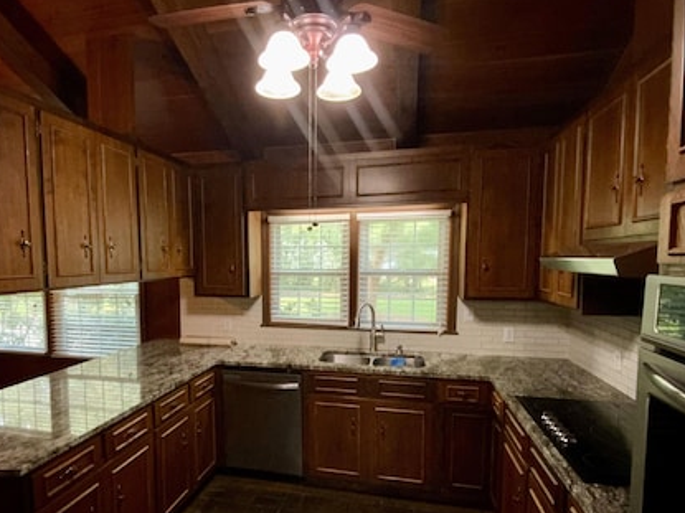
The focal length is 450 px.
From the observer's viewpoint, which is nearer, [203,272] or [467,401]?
[467,401]

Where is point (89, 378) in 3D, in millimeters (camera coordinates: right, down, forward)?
(-1639, 792, 2669)

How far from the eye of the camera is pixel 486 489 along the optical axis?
118 inches

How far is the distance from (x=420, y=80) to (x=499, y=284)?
60.2 inches

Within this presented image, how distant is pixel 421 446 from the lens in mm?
3079

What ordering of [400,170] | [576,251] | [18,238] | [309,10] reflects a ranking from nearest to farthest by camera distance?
[309,10] < [18,238] < [576,251] < [400,170]

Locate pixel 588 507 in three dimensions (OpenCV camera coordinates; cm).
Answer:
(75, 78, 142)

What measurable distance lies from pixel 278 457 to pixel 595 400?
6.89 ft

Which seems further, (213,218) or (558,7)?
(213,218)

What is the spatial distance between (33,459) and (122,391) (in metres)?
0.89

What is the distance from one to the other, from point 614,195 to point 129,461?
2.71 m

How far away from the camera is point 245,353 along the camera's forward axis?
3476 mm

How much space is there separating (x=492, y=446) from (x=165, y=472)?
2.10 m

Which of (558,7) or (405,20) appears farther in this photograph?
(558,7)

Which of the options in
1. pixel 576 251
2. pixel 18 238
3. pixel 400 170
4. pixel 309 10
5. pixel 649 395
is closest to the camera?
pixel 649 395

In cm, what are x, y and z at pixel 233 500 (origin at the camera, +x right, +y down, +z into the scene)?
(-78, 173, 295)

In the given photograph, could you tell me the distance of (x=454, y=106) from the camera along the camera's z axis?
11.3 ft

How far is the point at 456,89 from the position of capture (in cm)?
333

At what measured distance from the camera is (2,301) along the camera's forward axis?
13.9 ft

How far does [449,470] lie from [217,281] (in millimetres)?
2304

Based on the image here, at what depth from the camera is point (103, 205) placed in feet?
8.85

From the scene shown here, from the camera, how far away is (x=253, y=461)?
3249mm

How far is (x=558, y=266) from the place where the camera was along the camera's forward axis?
2248 mm
